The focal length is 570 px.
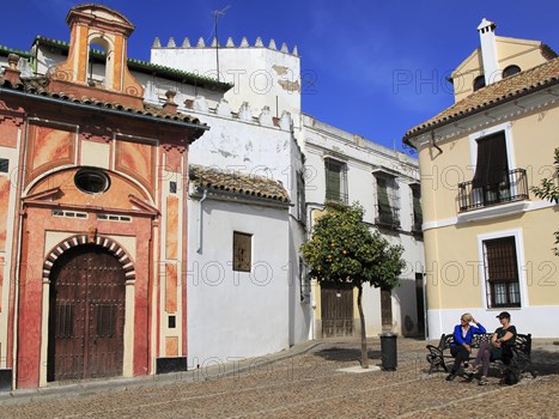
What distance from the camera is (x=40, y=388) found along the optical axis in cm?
1023

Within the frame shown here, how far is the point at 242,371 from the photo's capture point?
1187 centimetres

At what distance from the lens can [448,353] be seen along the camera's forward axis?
12813 mm

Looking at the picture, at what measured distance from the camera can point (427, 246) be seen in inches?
681

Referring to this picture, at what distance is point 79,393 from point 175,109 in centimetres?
635

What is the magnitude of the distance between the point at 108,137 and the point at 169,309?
12.7ft

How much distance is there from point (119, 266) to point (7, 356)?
268 centimetres

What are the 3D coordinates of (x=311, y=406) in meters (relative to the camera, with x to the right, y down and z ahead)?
(0.44, 2.67, 7.72)

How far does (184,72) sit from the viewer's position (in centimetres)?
2085

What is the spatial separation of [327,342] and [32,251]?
371 inches

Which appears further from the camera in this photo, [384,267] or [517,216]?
[517,216]

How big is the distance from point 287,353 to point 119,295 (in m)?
4.62

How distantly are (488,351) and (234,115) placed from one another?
33.2 feet

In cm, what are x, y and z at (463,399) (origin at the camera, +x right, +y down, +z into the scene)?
(250, 257, 774)

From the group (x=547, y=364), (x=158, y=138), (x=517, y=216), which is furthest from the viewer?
(x=517, y=216)

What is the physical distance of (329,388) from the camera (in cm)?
923

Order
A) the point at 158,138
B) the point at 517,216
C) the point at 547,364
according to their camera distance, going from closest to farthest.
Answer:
1. the point at 547,364
2. the point at 158,138
3. the point at 517,216

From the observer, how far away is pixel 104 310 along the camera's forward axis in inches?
452

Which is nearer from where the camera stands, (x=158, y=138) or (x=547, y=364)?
(x=547, y=364)

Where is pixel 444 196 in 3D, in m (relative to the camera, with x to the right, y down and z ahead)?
(4.93, -0.38, 16.98)

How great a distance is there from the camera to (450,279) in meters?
16.6

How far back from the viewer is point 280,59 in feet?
77.2
